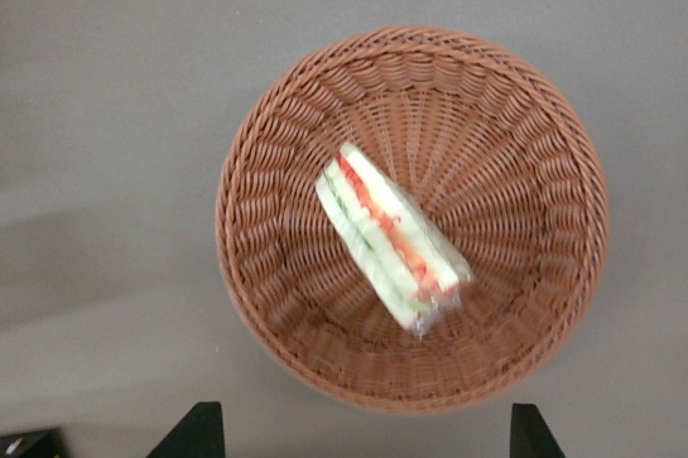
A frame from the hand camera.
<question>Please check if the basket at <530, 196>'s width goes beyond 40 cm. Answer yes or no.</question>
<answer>No.</answer>
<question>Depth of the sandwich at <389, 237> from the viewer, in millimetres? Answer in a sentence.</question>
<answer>The sandwich at <389, 237> lies at roughly 321 mm from the camera.</answer>
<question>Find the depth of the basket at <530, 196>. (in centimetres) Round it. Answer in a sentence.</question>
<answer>In this image, the depth of the basket at <530, 196> is roughly 40 cm.</answer>
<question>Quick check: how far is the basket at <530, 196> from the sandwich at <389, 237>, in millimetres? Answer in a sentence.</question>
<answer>A string stretched from the basket at <530, 196> to the sandwich at <389, 237> would measure 142 mm.</answer>
